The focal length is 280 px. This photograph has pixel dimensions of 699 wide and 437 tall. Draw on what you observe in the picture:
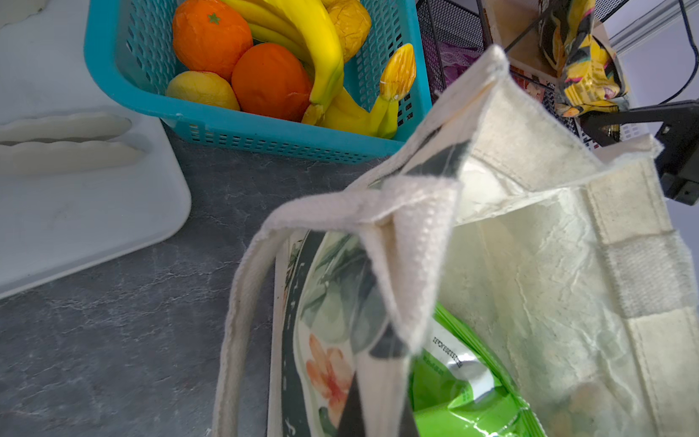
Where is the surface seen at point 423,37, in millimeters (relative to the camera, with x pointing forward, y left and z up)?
(371, -99, 223)

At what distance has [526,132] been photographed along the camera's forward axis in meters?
0.092

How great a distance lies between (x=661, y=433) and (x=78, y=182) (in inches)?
16.75

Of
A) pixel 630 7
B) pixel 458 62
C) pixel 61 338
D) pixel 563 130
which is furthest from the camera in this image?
pixel 630 7

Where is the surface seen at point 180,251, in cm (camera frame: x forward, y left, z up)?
(26.3, 14.7, -2.7)

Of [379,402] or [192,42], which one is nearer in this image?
[379,402]

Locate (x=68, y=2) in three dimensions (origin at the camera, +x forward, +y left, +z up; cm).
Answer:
(27.5, 24.8, 17.9)

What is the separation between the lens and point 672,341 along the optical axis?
5.45 inches

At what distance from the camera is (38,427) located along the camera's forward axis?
20.6 cm

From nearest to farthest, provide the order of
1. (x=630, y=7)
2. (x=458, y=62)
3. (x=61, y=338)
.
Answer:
(x=61, y=338) → (x=458, y=62) → (x=630, y=7)

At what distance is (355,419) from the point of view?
2.65 inches

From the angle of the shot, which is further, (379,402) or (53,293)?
(53,293)

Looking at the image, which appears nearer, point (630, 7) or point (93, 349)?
point (93, 349)

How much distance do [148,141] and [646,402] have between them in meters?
0.398

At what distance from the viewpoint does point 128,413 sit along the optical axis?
0.735ft

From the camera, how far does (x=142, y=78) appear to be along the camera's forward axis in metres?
0.217

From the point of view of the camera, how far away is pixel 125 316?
0.780 feet

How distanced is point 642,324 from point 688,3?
2.613 ft

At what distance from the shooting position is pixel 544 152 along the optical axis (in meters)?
0.100

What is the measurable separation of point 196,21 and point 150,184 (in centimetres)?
13.9

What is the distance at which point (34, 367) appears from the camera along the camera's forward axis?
0.212 meters

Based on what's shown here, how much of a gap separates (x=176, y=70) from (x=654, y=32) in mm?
924

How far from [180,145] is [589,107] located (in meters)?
0.389
